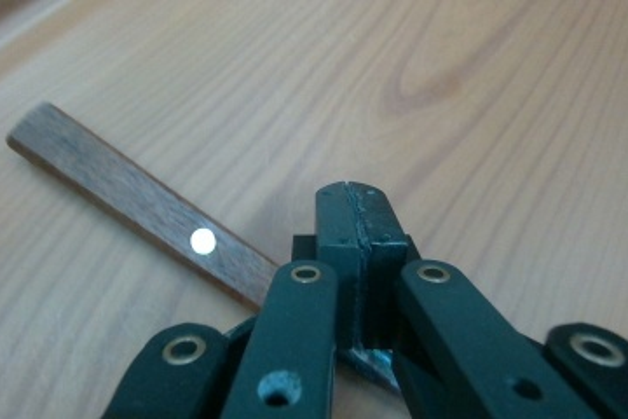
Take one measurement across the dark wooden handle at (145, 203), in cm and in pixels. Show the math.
Real span: about 1.4 cm
Edges: (130, 226), (159, 182)
Span in the image = sqrt((159 - 130)^2 + (226 - 182)^2) = 53 px
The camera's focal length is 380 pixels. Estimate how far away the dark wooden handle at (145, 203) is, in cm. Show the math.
Distance = focal length * real span / span in the image = 380 * 1.4 / 53 = 10.0 cm
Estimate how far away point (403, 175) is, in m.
0.128
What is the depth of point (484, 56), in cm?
15.3
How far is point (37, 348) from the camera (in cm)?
9.4
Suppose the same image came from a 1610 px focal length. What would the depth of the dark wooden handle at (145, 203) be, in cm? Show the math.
Distance = focal length * real span / span in the image = 1610 * 1.4 / 53 = 42.5 cm
